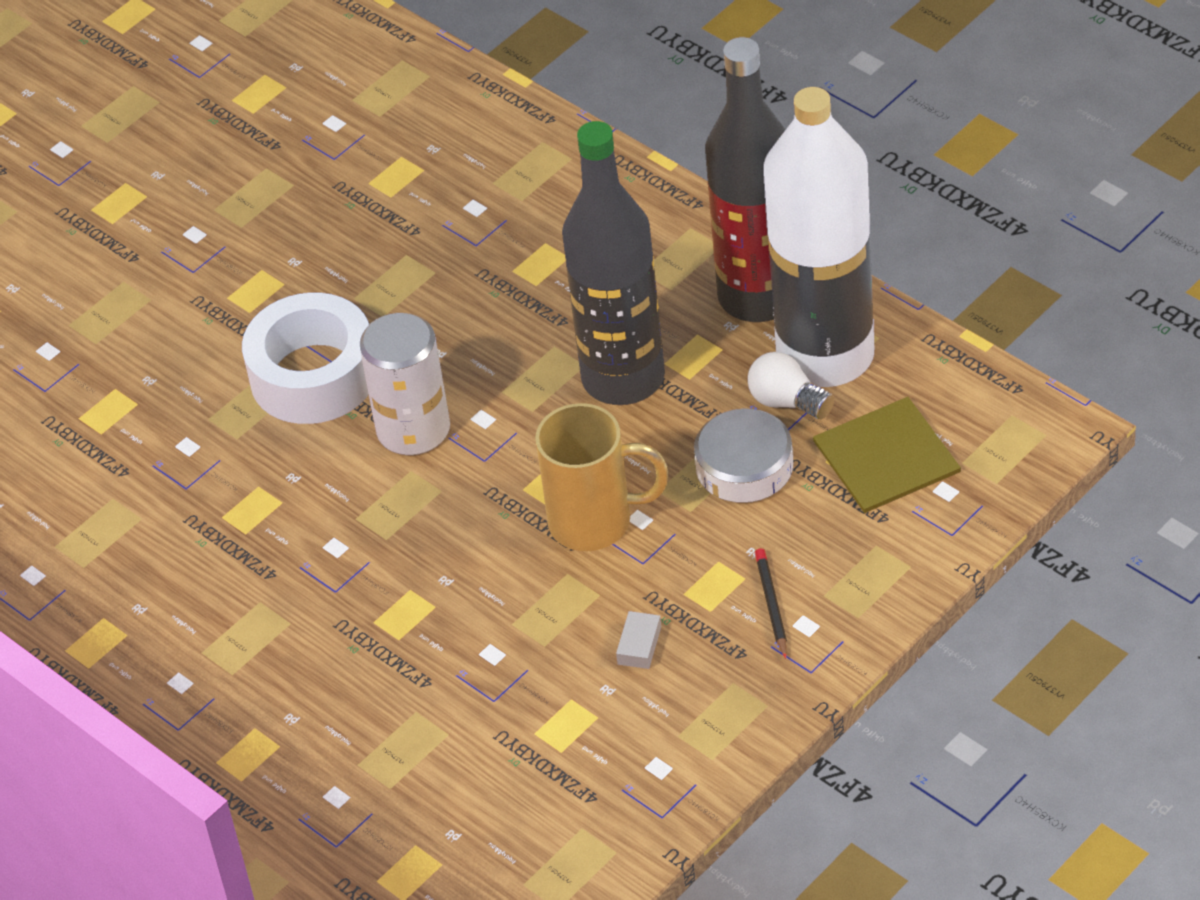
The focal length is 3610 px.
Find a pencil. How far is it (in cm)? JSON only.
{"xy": [771, 599], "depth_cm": 305.2}
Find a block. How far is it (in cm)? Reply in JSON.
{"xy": [638, 640], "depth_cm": 302.8}
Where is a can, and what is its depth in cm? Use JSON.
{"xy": [405, 383], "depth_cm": 312.7}
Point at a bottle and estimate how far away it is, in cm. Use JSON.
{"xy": [611, 280], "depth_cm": 309.9}
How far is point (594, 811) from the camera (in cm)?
293.6
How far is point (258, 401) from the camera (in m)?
3.254
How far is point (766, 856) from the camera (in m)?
3.721
